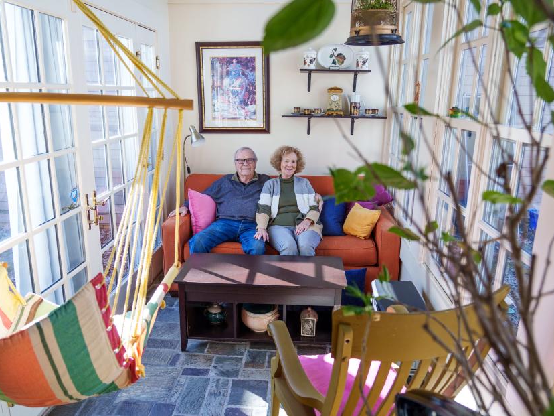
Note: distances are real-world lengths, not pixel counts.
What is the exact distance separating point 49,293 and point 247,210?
1.74m

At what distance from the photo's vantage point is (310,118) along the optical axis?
3.96 metres

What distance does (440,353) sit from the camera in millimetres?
1157

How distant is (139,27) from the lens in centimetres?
327

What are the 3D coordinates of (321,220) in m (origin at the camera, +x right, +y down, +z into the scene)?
(0.37, 0.10, 3.55)

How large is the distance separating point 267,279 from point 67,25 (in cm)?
177

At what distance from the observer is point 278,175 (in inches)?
161

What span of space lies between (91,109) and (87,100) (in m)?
1.61

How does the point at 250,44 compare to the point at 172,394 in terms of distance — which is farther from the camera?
the point at 250,44

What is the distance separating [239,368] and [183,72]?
2764mm

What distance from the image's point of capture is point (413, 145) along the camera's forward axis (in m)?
0.50

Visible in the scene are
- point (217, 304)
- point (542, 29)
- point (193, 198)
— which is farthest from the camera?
point (193, 198)

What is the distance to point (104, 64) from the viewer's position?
9.06 ft

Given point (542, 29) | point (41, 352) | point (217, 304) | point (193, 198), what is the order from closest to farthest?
point (41, 352)
point (542, 29)
point (217, 304)
point (193, 198)

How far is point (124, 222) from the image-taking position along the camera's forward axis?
1557 millimetres

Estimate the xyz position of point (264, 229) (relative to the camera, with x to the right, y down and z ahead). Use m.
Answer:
(-0.10, 0.17, 3.35)

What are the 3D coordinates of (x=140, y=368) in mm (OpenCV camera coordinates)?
(-443, 523, 1396)

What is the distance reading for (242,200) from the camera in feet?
11.9

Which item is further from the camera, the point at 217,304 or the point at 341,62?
the point at 341,62

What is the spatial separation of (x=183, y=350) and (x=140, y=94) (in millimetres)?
1901

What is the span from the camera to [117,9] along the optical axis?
286 cm

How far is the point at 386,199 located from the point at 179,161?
2.49 m
